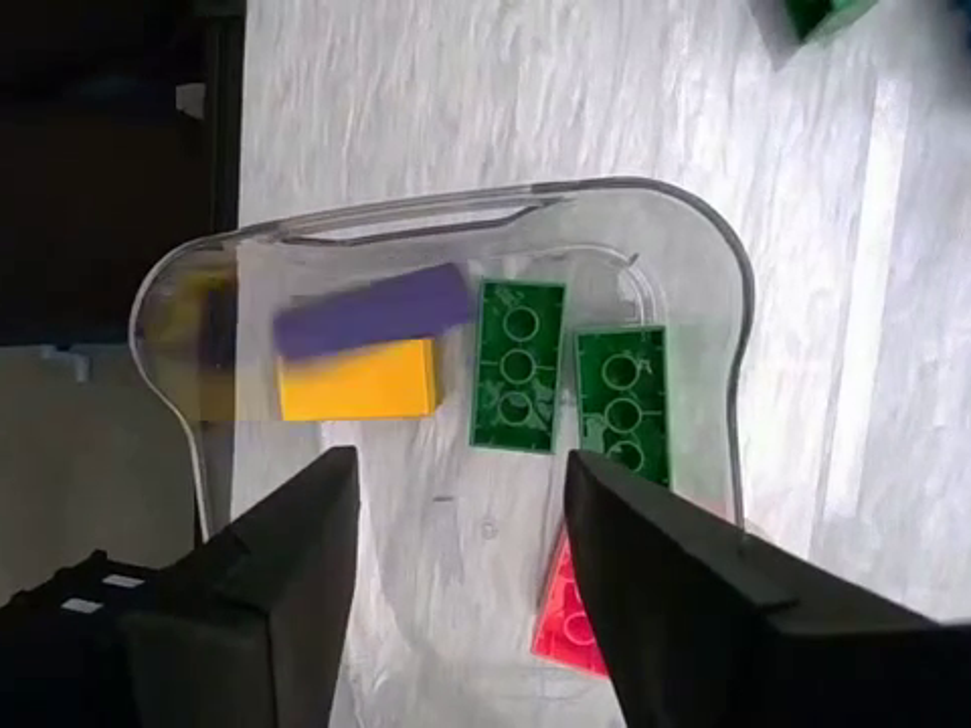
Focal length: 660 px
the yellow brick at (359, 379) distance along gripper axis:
14.1 centimeters
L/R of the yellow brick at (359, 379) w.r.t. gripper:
left
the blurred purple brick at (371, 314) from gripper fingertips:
14.2 centimeters
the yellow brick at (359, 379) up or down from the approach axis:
down
